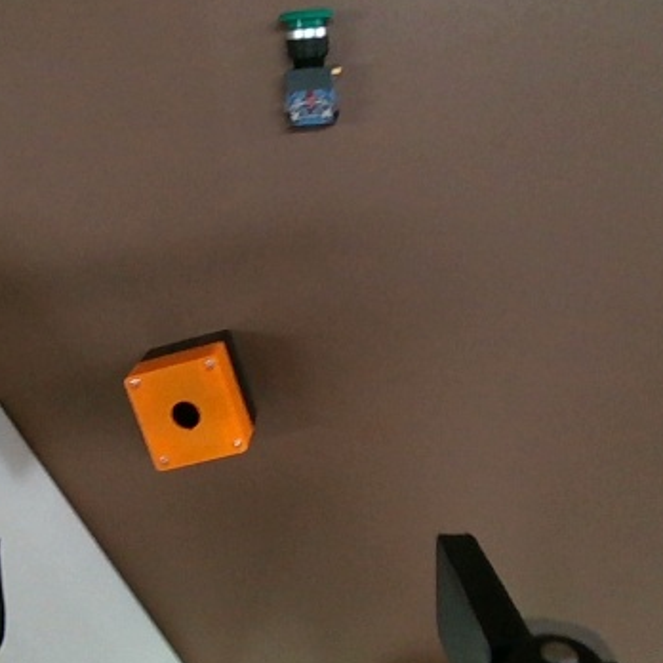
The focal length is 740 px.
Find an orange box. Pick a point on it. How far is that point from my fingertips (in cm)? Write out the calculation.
Where the fingertips would meet: at (220, 549), depth ~ 16.4 cm
Orange box: at (191, 401), depth ~ 54.3 cm
Forward = object depth - fingertip depth = 54.3 - 16.4 = 37.9 cm
Right of the fingertips ~ -4.6 cm
Down from the fingertips ~ 2.8 cm
Total distance = sqrt(forward**2 + right**2 + down**2) = sqrt(37.9**2 + (-4.6)**2 + 2.8**2) = 38.3 cm
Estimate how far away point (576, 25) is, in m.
0.500
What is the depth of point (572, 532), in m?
0.600
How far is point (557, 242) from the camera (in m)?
0.541
